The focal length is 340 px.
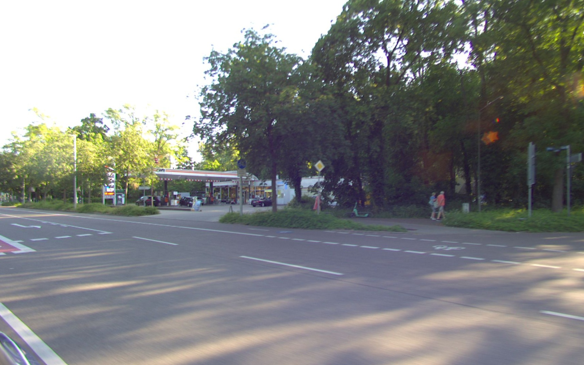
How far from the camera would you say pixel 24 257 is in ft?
27.4

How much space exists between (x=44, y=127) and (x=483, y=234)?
275 feet

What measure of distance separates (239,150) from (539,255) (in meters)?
14.4

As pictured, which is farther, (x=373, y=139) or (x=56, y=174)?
(x=56, y=174)

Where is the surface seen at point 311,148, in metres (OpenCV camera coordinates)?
(1.16, -1.99, 20.25)

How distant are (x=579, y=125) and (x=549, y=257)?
1468 cm

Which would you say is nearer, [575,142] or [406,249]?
[406,249]

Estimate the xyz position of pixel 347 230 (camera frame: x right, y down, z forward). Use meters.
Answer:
(2.35, 2.00, 14.41)

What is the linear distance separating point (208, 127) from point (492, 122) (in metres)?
21.3

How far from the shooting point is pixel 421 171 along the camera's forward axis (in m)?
29.4

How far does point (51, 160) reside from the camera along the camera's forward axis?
147 ft

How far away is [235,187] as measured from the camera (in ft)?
204

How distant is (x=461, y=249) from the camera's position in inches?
362

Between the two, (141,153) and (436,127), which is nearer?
(141,153)

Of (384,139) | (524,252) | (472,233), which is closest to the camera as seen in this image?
(524,252)

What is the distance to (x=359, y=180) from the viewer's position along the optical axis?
92.5 ft

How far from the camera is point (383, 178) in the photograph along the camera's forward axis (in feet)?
76.9

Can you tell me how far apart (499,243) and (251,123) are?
1214cm

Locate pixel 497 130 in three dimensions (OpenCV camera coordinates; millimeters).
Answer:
(15101, -3704, 24997)

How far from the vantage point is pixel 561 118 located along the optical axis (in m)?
16.9

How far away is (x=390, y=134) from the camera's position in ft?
83.8

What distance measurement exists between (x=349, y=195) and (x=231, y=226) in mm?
11685

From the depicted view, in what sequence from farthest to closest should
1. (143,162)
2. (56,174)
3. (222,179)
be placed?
(222,179)
(56,174)
(143,162)
